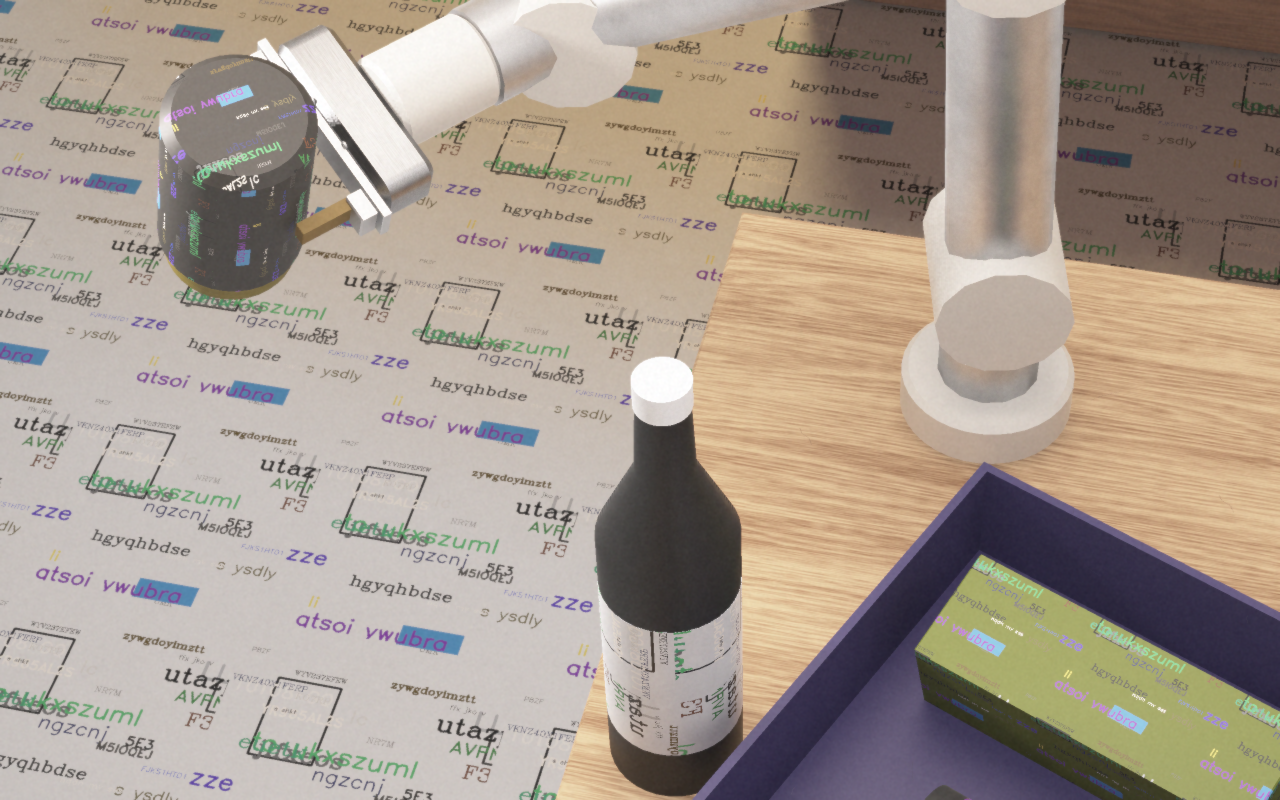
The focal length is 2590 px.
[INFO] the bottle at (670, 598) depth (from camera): 1.32 m.
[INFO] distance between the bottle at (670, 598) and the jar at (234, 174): 0.34 m.
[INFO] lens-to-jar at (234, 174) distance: 1.40 m.
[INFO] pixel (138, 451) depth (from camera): 2.75 m.
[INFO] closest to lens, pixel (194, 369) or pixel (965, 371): Pixel (965, 371).
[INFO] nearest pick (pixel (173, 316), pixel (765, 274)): Pixel (765, 274).
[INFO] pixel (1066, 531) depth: 1.49 m.
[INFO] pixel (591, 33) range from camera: 1.53 m.
